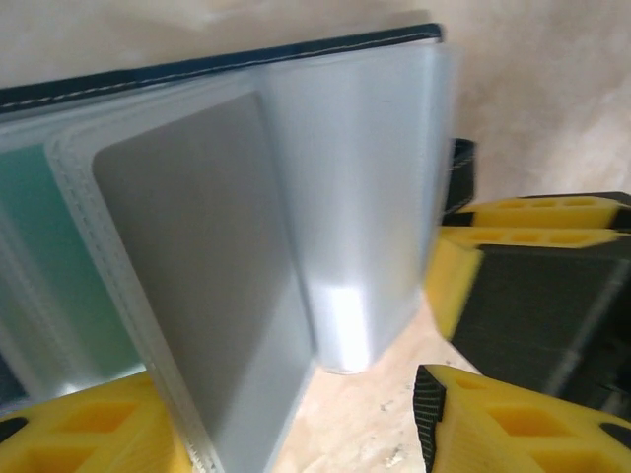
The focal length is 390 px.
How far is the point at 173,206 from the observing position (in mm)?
71

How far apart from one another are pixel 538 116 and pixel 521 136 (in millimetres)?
15

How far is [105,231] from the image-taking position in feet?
0.194

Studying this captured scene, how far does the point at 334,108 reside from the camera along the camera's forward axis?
94mm

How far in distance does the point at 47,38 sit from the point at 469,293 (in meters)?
0.126

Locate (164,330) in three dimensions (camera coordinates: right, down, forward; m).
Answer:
(-0.026, 0.016, 0.069)

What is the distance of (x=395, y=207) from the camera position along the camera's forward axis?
0.115 metres

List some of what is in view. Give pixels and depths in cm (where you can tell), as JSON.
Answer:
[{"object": "thin teal-green plastic card", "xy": [50, 265]}, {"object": "translucent plastic sleeve leaf", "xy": [212, 295], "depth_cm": 8.1}]

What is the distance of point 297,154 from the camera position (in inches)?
3.91

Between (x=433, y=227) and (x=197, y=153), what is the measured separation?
8.8 centimetres

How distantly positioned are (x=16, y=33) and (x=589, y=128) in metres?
0.266

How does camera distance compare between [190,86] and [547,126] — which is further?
[547,126]

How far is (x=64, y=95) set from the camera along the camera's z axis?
8.3cm

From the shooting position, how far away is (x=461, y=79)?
0.152 meters

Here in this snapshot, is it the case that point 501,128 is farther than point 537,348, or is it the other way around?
point 501,128

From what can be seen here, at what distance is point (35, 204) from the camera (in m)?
0.076

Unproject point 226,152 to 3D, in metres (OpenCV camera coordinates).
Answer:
(-0.018, -0.019, 0.085)

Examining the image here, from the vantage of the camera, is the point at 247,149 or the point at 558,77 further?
the point at 558,77
